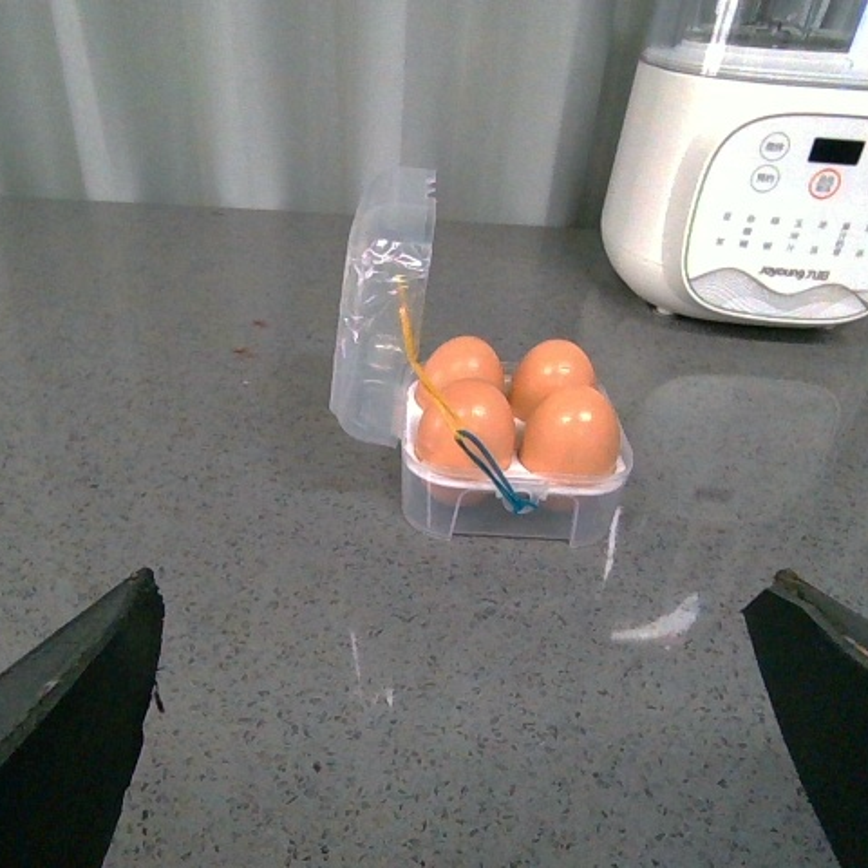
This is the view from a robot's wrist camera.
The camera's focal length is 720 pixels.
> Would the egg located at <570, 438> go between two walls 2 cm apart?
No.
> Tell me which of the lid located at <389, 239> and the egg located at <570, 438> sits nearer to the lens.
lid
